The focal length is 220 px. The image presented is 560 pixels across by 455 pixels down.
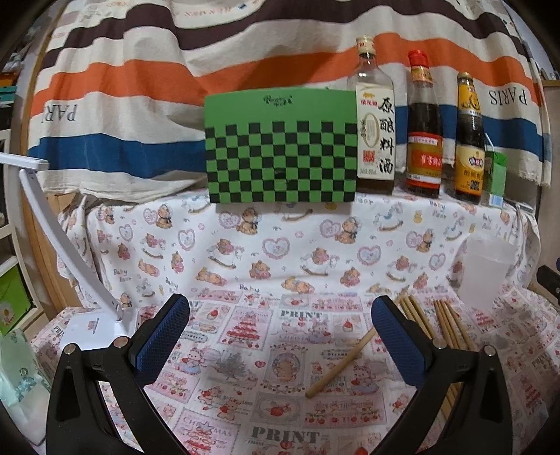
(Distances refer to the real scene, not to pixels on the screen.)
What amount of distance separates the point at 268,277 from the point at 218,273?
7.7 cm

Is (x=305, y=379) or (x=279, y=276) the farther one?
(x=279, y=276)

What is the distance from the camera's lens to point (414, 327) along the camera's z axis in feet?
0.227

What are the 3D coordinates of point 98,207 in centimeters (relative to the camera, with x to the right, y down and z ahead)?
(-33.8, -4.9, 29.5)

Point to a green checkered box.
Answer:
[280,147]

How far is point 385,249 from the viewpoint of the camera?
0.932ft

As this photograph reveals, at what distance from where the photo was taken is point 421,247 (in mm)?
277

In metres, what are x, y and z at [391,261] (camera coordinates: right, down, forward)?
(0.170, 0.042, 0.290)

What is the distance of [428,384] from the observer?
4.2cm

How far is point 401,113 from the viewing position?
10.39 inches

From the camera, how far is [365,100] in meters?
0.239

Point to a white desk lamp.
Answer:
(88, 326)

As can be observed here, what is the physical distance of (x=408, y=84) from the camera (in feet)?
0.787

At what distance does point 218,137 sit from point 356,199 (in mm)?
188

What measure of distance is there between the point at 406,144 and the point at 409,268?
200mm

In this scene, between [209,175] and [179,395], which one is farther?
[209,175]

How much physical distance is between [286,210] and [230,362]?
7.58 inches

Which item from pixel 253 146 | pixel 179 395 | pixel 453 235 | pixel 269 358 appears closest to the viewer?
pixel 179 395

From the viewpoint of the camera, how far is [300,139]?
0.218 m
